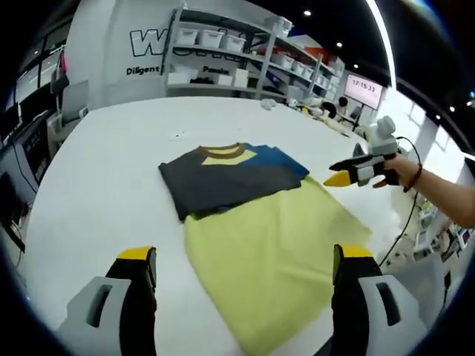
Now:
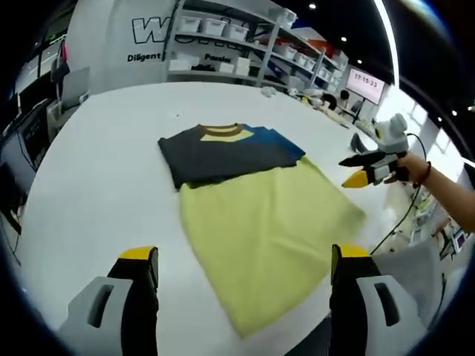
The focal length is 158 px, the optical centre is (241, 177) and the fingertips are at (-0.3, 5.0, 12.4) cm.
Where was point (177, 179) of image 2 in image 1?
[181, 210]
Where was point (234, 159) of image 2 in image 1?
[237, 184]
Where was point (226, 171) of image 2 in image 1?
[230, 199]
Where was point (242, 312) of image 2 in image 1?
[251, 337]
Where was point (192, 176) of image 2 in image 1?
[196, 206]
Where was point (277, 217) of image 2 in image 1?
[283, 244]
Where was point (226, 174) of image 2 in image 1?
[231, 203]
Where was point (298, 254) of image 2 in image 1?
[305, 280]
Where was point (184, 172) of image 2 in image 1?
[188, 202]
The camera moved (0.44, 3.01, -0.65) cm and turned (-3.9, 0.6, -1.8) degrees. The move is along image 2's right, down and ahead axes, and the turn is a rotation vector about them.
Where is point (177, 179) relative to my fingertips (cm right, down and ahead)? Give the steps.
Same point in image 1: (181, 210)
Lens distortion: too large to triangulate
Depth by eye ≈ 24.3 cm
Right of the camera ≈ -10.3 cm
Down from the camera ≈ 0.3 cm
Offset = (right, down, depth) − fingertips = (-10.3, 0.3, 24.3) − (-0.3, 5.0, 12.4) = (-10.0, -4.7, 11.9) cm
Between the fingers? no
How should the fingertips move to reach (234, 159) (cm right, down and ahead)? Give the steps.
Same point in image 1: (237, 184)
Lens distortion: small
Without the rotation = (237, 184) rotated by (3.9, -0.6, 1.8) degrees = (235, 173)
Shift in y = 173 − 159 = 14 px
Pixels from centre = 173 − 177 = -4 px
Depth = (focal length × move down − pixels from centre × move ahead) / shift = (158 × 3.01 − (-4) × (-0.65)) / 14 = (475.58 − 2.6) / 14 = 472.98 / 14 = 33.8 cm
Right of the camera ≈ -1.5 cm
Down from the camera ≈ -4.1 cm
Offset = (right, down, depth) − fingertips = (-1.5, -4.1, 33.8) − (-0.3, 5.0, 12.4) = (-1.2, -9.1, 21.4) cm
Between the fingers? no
